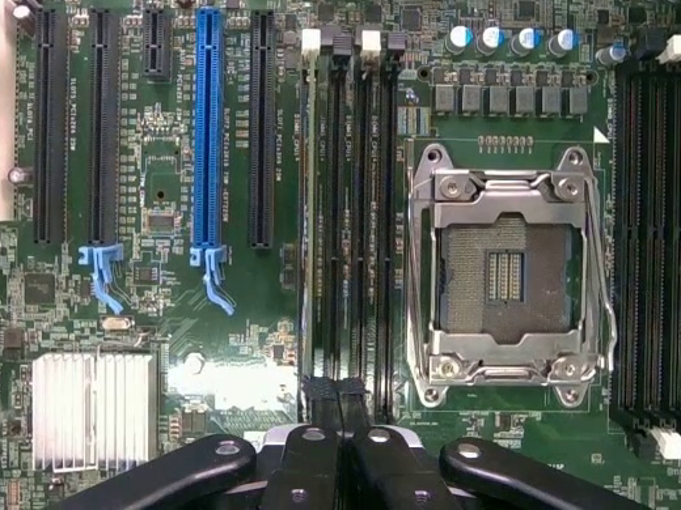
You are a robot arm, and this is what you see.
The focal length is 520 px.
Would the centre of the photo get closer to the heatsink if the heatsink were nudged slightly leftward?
no
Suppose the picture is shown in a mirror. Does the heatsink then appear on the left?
no
